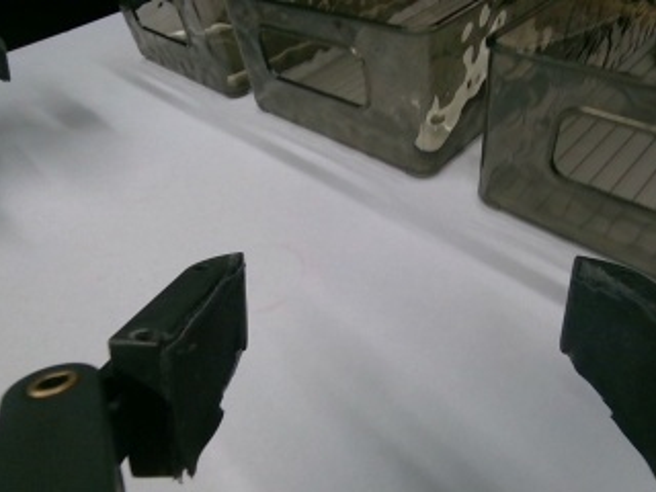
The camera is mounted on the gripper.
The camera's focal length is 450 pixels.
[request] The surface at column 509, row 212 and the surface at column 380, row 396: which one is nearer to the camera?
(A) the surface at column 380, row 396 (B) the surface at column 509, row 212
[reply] A
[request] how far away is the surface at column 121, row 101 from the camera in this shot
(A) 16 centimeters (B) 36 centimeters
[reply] B
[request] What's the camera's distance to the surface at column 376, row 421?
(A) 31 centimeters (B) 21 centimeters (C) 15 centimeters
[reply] C
